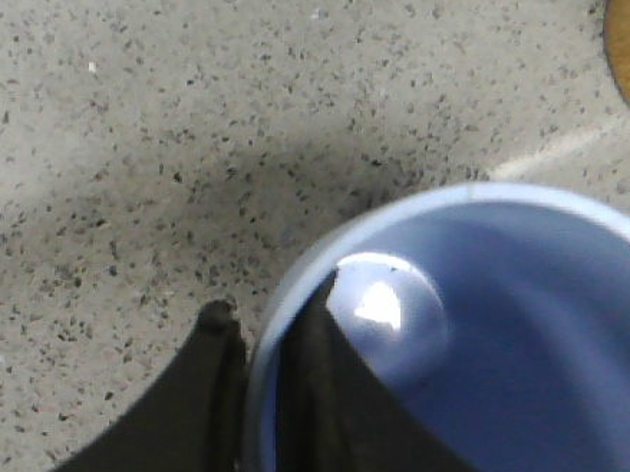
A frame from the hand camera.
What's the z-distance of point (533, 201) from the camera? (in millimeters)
Along the camera's viewing axis, point (533, 201) is 121 mm out.
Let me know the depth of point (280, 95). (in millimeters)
Along the camera's viewing axis, point (280, 95) is 214 mm out.
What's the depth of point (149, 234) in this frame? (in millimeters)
The camera depth at point (149, 234) is 206 mm.
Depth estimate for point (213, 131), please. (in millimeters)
The distance from the camera to point (213, 131) comes out to 211 mm.
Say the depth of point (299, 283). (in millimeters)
Measured from the camera, point (299, 283) is 114 mm away.
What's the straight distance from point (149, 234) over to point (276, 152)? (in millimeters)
Point (276, 152) lies at a distance from point (149, 234) of about 45 mm.
